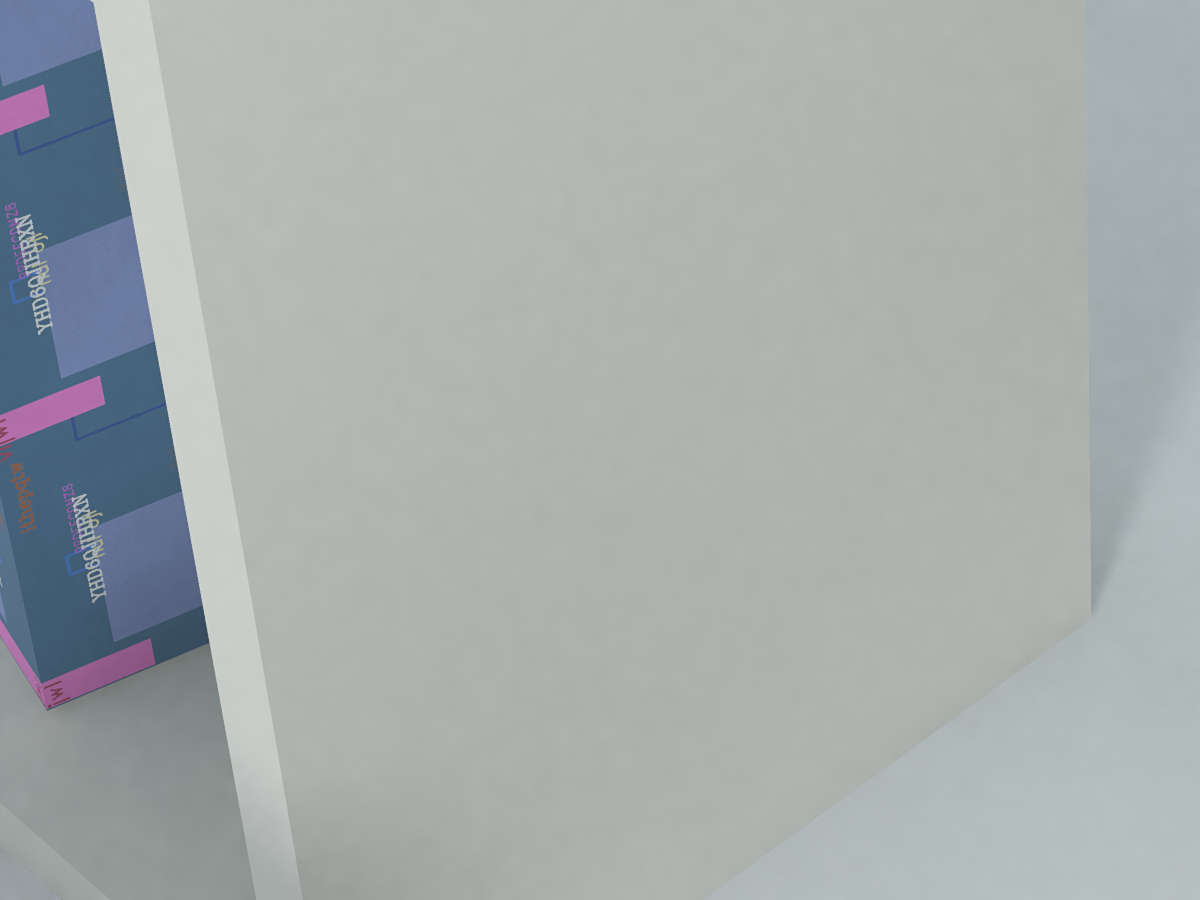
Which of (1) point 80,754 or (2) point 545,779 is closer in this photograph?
(2) point 545,779

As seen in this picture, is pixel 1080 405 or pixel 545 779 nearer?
pixel 545 779

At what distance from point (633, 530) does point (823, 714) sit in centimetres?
9.2

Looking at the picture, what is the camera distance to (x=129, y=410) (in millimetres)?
997

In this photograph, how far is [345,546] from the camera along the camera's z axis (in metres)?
0.875

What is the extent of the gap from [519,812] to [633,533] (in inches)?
2.36

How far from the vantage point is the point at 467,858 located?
0.946 m

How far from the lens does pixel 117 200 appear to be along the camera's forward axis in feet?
3.159

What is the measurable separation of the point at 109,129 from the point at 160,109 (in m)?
0.162

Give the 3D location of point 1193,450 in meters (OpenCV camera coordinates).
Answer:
(0.127, 0.000, 1.091)

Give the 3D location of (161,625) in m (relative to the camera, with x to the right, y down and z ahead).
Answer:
(-0.090, 0.036, 1.037)

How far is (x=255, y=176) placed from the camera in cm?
81.1

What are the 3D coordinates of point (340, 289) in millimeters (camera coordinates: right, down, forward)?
(-43, -27, 840)

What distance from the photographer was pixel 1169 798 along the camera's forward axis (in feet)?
3.344

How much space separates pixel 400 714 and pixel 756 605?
91mm

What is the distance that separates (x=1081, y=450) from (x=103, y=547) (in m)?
0.197

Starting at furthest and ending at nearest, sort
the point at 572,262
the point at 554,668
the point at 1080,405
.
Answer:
1. the point at 1080,405
2. the point at 554,668
3. the point at 572,262

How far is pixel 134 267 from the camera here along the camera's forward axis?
97.5 centimetres

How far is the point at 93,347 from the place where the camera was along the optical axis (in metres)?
0.983

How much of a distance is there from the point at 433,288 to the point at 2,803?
212 millimetres

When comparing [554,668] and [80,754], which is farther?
[80,754]

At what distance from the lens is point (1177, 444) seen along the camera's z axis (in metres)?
1.093

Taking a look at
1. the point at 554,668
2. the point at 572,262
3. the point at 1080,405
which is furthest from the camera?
the point at 1080,405
